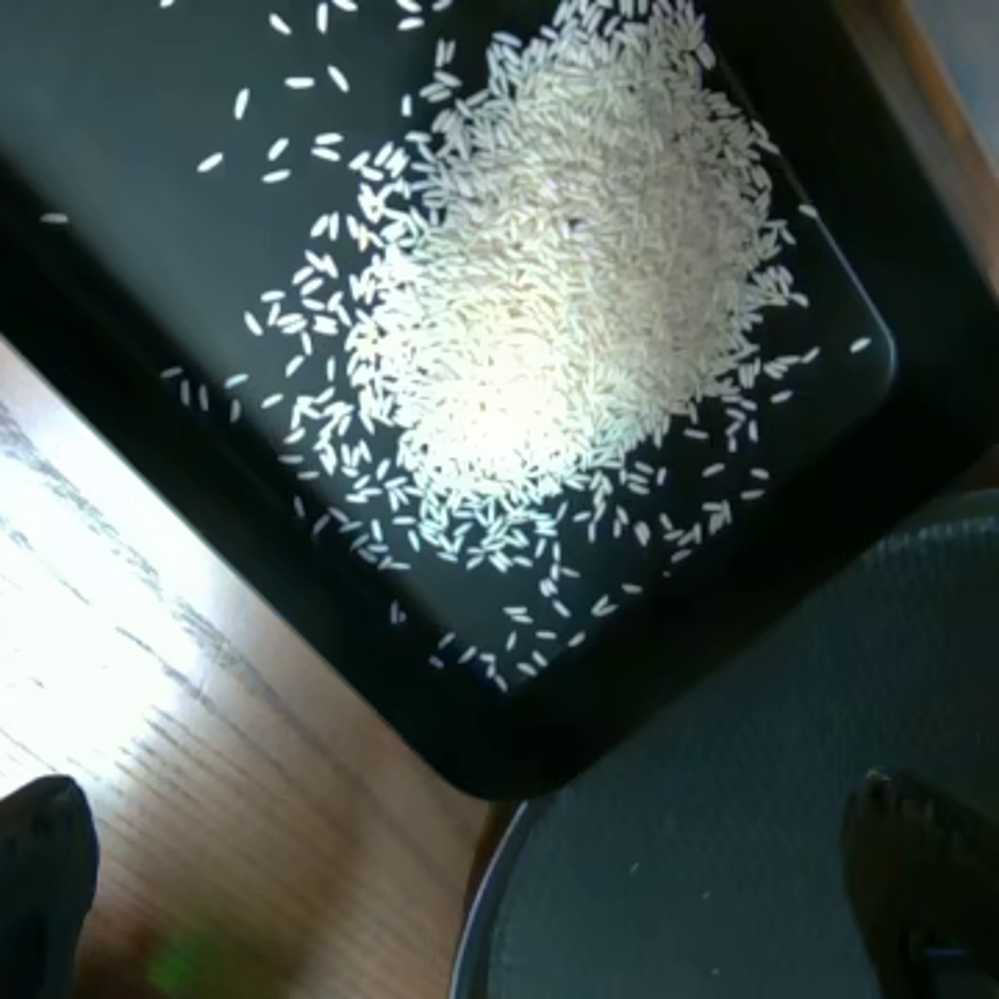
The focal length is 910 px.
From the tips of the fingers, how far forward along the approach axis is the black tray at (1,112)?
164 mm

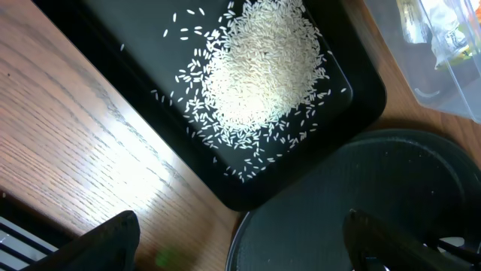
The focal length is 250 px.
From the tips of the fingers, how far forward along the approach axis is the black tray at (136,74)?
160 mm

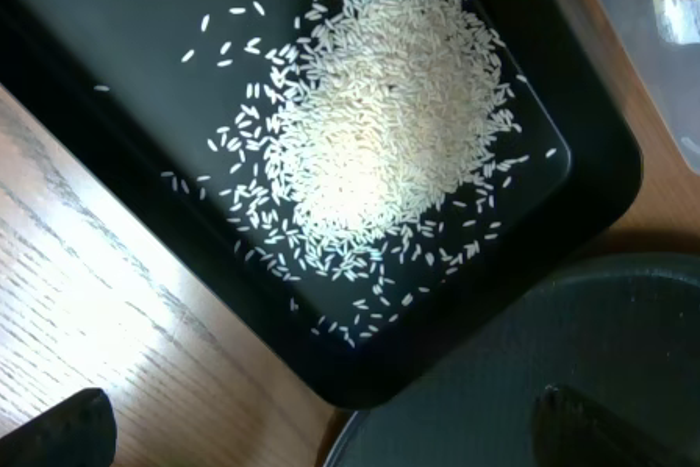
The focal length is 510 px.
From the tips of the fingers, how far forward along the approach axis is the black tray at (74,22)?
164 mm

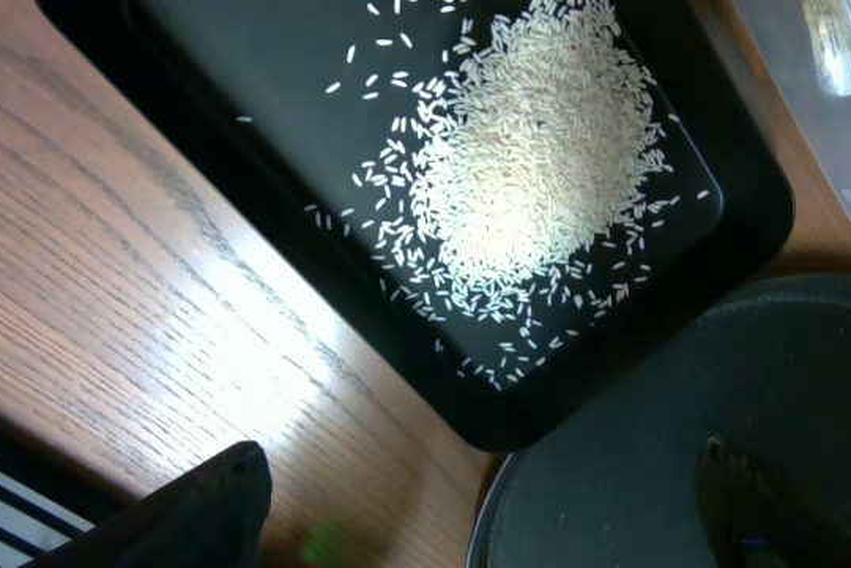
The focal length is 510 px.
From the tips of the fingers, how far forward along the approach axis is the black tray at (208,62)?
164 mm

